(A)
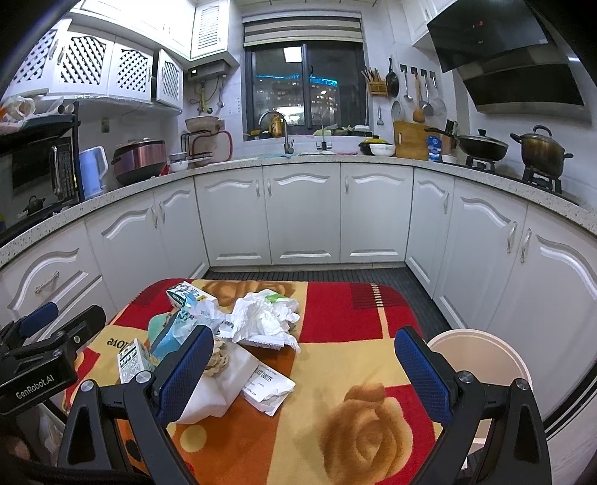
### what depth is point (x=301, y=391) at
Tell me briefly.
Point (x=301, y=391) sits about 24.8 cm away.

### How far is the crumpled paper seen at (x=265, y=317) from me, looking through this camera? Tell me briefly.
Maybe 28.3 cm.

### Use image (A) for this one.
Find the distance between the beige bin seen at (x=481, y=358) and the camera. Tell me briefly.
Maybe 36.2 cm.

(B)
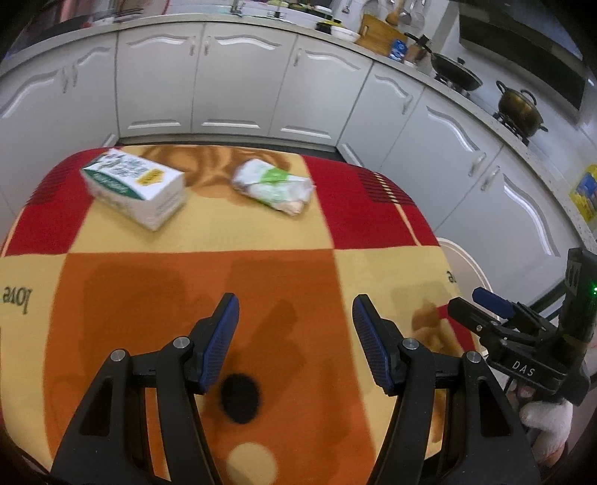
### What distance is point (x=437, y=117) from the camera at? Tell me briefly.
That's 68.5 cm.

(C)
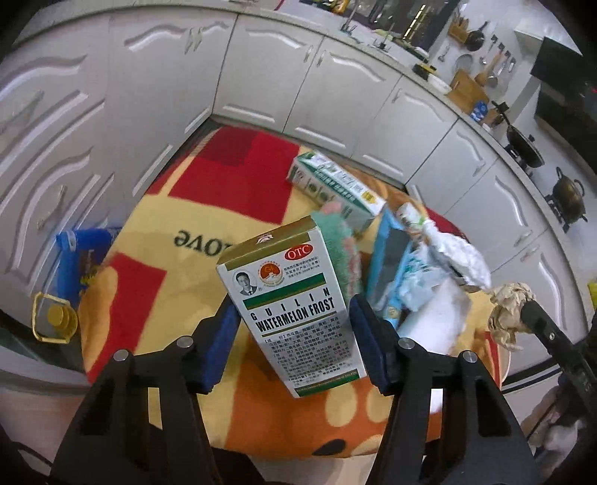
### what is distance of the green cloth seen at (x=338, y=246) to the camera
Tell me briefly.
Maybe 18.4 cm.

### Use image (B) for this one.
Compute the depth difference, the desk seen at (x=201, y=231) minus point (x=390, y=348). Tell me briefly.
11.7 cm behind.

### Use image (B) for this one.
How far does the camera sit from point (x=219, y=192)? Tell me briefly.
It's 22.6 cm away.

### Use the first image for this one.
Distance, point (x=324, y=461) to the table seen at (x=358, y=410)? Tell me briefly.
They're about 7.4 cm apart.

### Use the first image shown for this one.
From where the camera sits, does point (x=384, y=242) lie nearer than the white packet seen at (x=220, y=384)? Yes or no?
no

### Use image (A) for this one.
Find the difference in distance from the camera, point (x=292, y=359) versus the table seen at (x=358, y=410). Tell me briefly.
Around 7.6 cm, I think.

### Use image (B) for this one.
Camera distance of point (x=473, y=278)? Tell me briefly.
42.6 cm or so.

